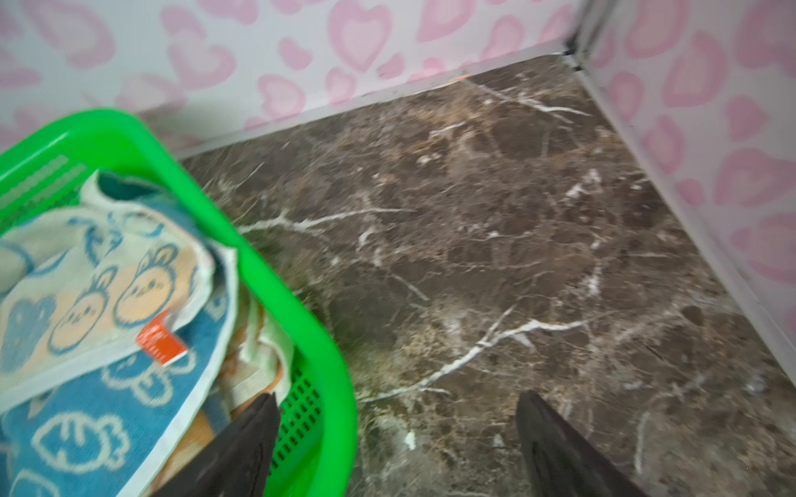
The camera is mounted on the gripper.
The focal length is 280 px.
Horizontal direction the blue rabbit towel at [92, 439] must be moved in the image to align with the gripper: right.
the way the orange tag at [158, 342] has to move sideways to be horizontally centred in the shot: right.
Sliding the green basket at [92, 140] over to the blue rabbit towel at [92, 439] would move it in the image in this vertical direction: down.
